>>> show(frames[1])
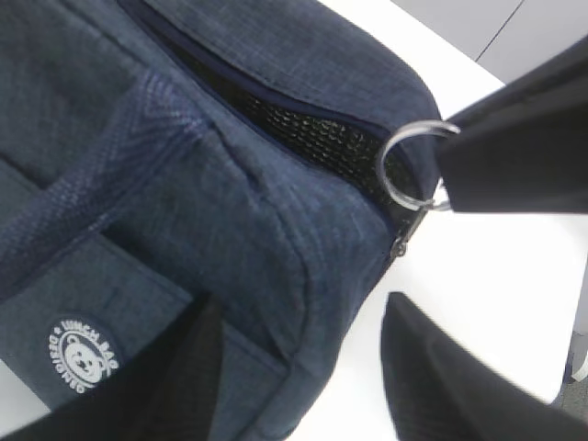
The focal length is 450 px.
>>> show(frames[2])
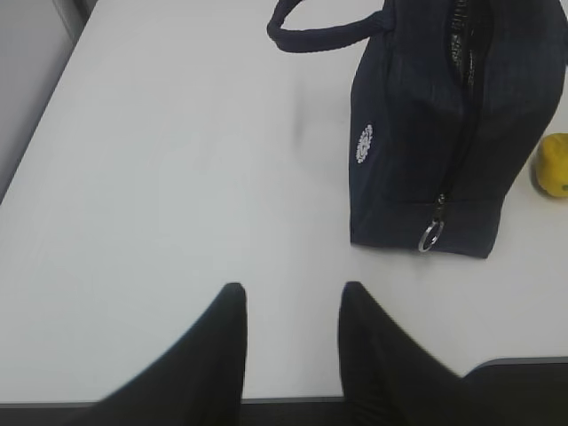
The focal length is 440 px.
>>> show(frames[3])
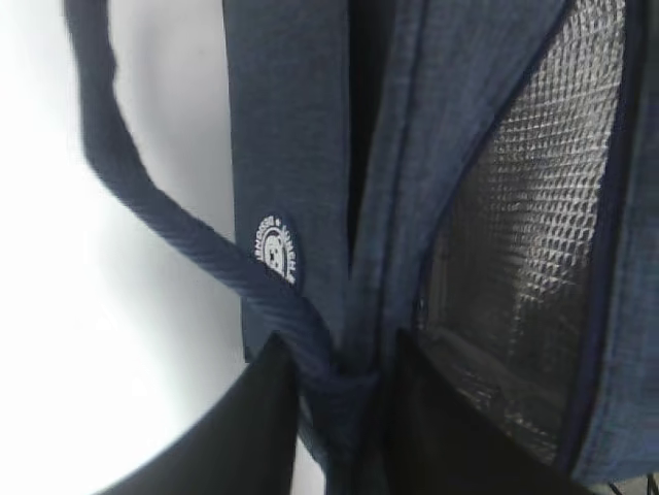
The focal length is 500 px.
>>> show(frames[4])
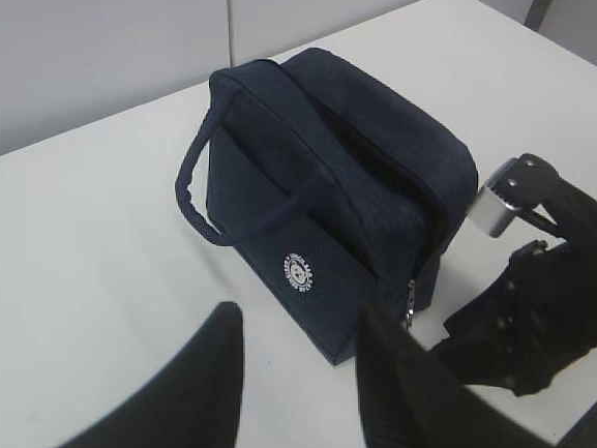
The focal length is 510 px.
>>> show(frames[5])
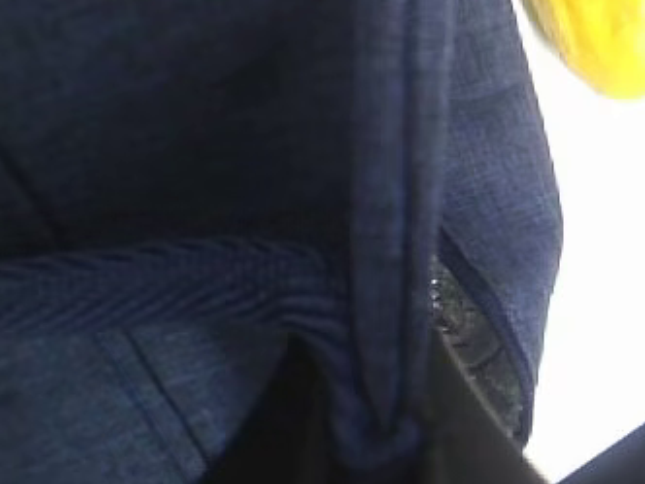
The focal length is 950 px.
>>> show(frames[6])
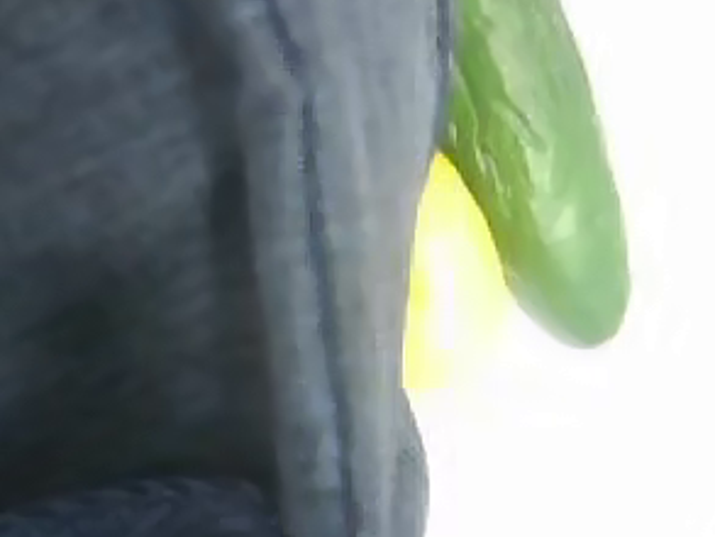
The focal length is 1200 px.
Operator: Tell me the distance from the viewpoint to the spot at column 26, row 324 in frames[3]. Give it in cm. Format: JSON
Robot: {"value_cm": 24.9}
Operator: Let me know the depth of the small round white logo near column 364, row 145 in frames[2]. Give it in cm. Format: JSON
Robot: {"value_cm": 39.9}
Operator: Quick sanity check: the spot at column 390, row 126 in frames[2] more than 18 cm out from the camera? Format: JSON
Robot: {"value": true}
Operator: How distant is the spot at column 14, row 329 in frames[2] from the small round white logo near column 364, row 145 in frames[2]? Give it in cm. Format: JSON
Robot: {"value_cm": 35.2}
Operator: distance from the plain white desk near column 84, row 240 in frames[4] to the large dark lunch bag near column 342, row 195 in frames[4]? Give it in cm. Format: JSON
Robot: {"value_cm": 30.6}
